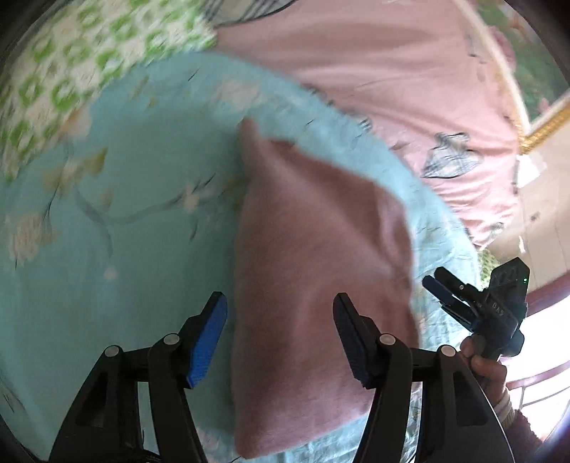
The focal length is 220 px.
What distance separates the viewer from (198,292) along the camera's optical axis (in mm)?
194

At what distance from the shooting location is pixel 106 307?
0.465ft

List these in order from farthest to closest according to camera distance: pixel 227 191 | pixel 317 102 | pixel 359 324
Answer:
1. pixel 317 102
2. pixel 227 191
3. pixel 359 324

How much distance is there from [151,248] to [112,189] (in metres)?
0.079

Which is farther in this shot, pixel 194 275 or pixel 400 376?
pixel 194 275

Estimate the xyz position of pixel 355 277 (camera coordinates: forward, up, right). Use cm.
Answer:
(20.9, -4.0, 7.3)

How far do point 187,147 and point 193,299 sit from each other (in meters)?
0.170

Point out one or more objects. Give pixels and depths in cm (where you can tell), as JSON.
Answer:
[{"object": "turquoise quilt", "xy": [107, 285], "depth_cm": 14.9}, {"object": "dusty mauve-pink knitted garment", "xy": [314, 285]}, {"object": "salmon-pink sheet", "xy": [374, 71], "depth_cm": 29.1}]

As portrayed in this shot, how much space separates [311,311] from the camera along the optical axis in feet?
0.544

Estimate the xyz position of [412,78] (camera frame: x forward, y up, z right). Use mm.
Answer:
(261, 284, 234)

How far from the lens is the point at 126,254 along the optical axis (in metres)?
0.168

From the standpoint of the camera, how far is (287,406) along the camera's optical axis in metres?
0.125

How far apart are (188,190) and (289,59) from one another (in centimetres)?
30.3

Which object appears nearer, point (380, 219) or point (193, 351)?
point (193, 351)

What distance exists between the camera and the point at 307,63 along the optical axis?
11.89 inches

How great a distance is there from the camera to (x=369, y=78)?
305 millimetres

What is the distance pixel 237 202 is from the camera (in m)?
0.241

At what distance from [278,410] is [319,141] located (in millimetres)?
349
